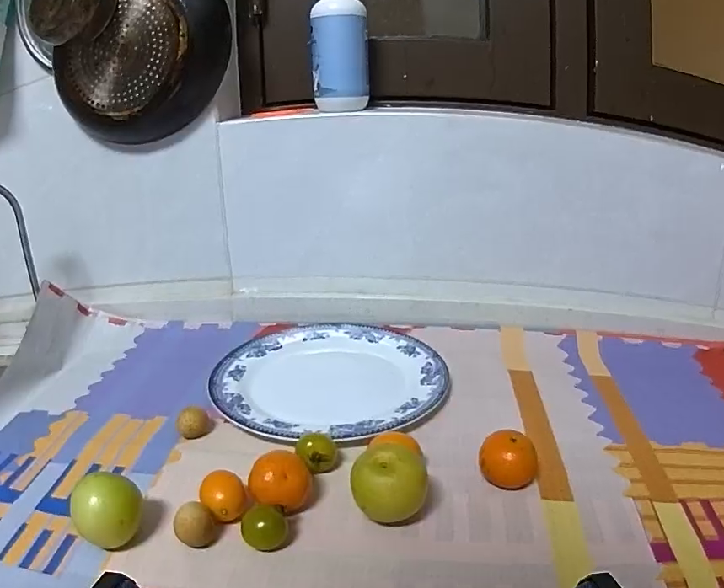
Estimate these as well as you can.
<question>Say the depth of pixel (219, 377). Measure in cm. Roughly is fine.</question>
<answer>It's 47cm away.</answer>
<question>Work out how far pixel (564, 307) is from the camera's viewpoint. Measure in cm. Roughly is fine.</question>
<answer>Roughly 55cm.</answer>
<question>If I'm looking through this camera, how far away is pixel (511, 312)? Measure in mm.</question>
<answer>Its depth is about 563mm.</answer>
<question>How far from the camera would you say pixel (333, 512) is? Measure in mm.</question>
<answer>That's 314mm.</answer>
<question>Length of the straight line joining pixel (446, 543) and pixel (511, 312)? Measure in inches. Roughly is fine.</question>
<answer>Approximately 13in.</answer>
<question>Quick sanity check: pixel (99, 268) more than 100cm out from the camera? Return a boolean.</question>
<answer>False</answer>
